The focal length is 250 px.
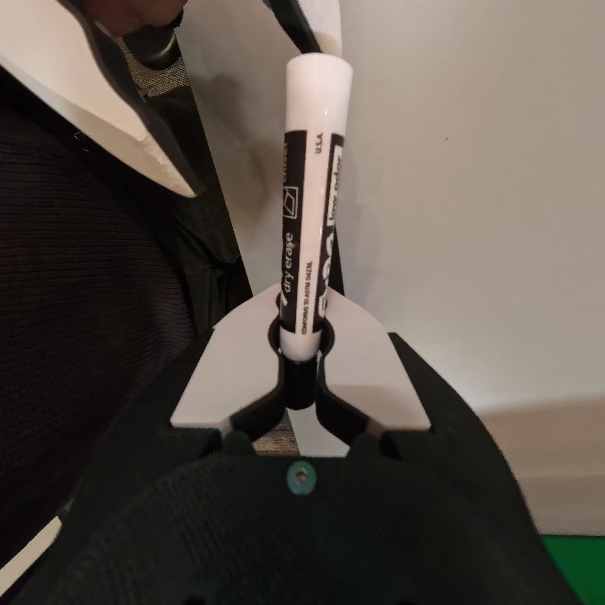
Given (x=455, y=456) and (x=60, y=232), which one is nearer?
(x=455, y=456)

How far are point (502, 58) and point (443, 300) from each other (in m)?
0.150

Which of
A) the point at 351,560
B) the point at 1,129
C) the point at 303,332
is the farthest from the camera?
the point at 1,129

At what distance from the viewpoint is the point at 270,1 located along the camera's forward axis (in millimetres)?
71

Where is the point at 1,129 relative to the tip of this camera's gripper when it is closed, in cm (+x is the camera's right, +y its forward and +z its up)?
(-22.3, 4.2, 12.1)

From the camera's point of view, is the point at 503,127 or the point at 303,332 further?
the point at 503,127

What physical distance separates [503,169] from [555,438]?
0.702 feet

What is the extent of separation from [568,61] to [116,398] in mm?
426

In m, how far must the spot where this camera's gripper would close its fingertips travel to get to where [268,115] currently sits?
0.140

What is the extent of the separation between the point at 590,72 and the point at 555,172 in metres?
0.052

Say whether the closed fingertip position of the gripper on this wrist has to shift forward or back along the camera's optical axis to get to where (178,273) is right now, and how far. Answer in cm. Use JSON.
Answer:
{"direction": "forward", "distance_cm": 17.0}

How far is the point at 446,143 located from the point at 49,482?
411 mm

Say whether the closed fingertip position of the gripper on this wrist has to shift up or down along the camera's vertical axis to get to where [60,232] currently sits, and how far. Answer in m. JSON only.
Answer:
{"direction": "up", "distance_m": 0.050}

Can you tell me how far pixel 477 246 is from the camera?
181mm

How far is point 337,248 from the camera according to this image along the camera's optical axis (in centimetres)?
20.4

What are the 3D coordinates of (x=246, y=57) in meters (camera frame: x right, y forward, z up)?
(-0.040, 0.181, 0.174)

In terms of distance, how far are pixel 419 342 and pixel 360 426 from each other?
16.5 centimetres

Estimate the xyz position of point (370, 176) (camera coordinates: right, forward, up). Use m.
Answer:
(0.049, 0.184, 0.091)

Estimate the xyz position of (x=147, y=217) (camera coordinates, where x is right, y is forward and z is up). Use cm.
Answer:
(-18.3, 30.0, 10.0)

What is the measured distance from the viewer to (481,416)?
21.5 cm

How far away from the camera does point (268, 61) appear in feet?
0.585

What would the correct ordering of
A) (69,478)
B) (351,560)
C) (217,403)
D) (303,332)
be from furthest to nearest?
(69,478), (303,332), (217,403), (351,560)

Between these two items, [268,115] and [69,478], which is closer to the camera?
[268,115]

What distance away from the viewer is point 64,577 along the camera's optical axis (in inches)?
1.61

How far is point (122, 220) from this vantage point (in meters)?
0.253

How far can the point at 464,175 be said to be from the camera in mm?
171

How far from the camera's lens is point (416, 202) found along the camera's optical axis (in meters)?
0.182
